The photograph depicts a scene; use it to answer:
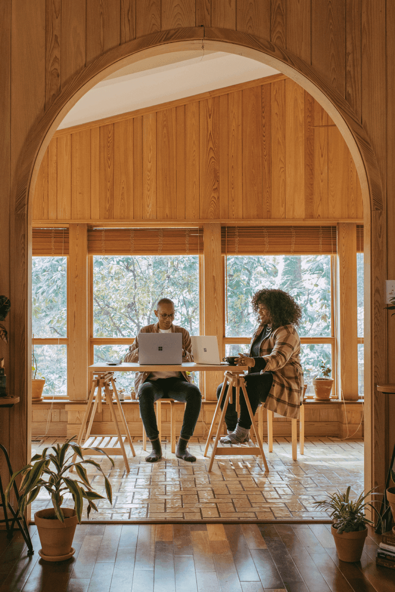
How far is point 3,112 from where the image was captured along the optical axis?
2.79m

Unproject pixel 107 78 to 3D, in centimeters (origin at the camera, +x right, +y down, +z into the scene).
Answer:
(-71, -172, 394)

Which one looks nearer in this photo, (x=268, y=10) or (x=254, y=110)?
(x=268, y=10)

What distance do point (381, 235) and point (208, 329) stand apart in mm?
2417

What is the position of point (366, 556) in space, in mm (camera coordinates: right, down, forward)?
(803, 1237, 2373)

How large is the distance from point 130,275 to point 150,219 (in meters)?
0.62

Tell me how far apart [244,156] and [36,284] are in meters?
2.42

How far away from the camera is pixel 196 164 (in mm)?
4883

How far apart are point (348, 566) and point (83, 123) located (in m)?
4.29

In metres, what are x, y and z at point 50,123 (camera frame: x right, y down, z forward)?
(-0.82, -0.97, 2.79)

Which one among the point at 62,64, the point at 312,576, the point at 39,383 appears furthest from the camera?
the point at 39,383

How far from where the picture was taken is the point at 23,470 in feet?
7.45

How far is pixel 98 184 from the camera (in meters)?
4.88

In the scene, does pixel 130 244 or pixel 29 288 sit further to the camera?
pixel 130 244

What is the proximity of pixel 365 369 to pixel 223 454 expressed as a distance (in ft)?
4.46

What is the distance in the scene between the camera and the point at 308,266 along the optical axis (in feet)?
16.8

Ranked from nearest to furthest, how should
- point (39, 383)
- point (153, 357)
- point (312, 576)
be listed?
point (312, 576) < point (153, 357) < point (39, 383)

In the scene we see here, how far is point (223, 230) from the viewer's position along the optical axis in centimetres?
505

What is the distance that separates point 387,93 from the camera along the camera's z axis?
113 inches

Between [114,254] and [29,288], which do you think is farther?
[114,254]

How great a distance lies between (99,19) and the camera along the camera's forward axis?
2812 mm

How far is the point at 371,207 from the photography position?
9.35 ft

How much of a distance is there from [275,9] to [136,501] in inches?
119
